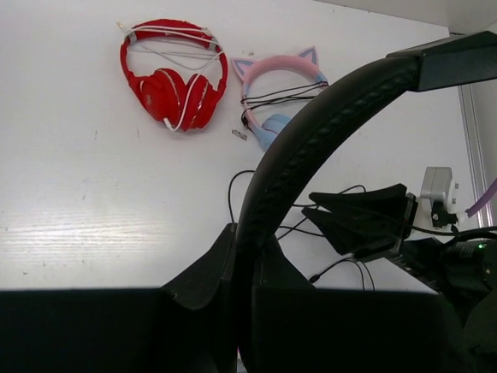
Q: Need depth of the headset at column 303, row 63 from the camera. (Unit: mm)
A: roughly 642mm
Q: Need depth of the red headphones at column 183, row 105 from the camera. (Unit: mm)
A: roughly 516mm
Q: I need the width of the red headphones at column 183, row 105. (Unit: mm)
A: roughly 185mm
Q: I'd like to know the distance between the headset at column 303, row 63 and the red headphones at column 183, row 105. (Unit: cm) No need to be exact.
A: roughly 26cm
